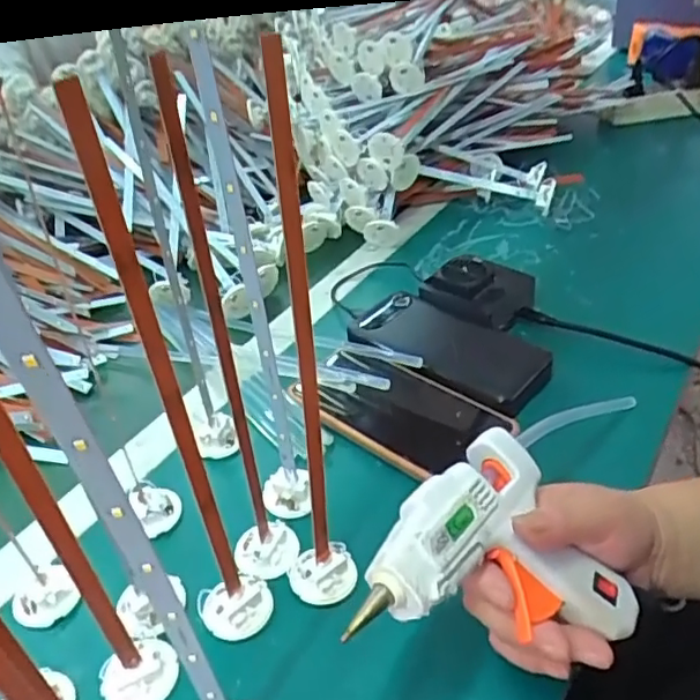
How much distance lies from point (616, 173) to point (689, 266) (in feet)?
0.500

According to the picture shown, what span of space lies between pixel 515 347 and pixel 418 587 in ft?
0.963

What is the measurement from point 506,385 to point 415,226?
11.36 inches

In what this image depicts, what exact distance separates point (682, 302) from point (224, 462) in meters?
0.488

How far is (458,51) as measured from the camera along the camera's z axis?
0.807 meters

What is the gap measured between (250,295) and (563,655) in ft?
0.741

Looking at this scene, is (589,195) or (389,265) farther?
(589,195)

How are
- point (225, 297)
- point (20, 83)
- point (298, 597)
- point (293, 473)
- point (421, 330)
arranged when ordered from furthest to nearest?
point (20, 83) > point (225, 297) > point (421, 330) > point (293, 473) > point (298, 597)

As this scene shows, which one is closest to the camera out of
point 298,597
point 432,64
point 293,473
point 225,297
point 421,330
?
point 298,597

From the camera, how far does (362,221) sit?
687 mm

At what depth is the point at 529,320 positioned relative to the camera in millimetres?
563

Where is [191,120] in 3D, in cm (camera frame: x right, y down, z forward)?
(-16.6, -24.0, 70.3)

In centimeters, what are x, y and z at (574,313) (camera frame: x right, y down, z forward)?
(19.4, -3.1, 58.1)

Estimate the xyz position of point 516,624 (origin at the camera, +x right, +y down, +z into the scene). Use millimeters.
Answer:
(74, 122, 299)

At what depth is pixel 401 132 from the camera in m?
0.710

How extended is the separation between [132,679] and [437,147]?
1.973ft

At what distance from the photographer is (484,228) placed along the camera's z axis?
0.704 meters

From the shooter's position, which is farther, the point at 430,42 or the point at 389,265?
the point at 430,42

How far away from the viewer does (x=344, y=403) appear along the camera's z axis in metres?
0.500

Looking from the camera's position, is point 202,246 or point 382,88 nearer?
point 202,246

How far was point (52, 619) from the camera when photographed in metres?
0.384

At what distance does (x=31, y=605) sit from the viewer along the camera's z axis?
0.388m

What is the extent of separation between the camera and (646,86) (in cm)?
84.1
